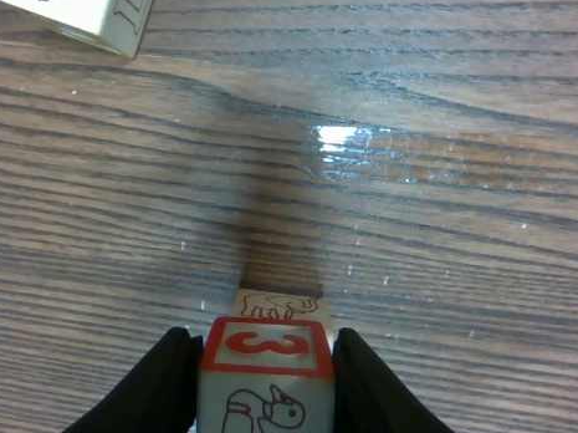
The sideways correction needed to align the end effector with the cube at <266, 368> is 0.4 cm to the right.
